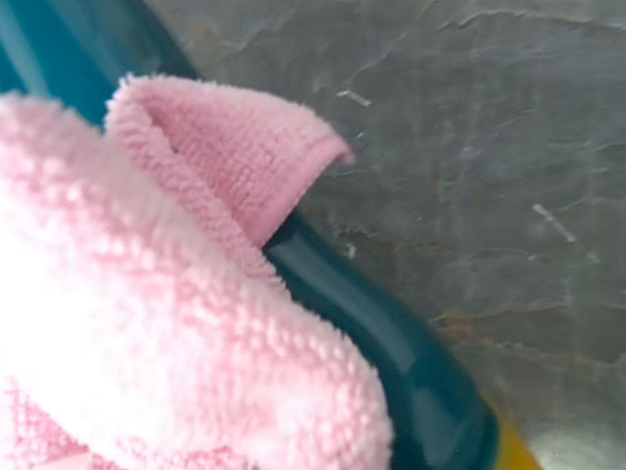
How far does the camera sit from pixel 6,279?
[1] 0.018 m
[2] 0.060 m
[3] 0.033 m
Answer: 2
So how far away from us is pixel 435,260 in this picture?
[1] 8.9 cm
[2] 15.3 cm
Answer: 2
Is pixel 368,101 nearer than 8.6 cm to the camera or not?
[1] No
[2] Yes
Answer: 1
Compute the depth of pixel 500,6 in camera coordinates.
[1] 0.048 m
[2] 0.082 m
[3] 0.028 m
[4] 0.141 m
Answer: 4
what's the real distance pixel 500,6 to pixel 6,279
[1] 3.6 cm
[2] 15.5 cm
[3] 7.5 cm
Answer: 2
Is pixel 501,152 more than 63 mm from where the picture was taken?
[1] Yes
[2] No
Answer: 1
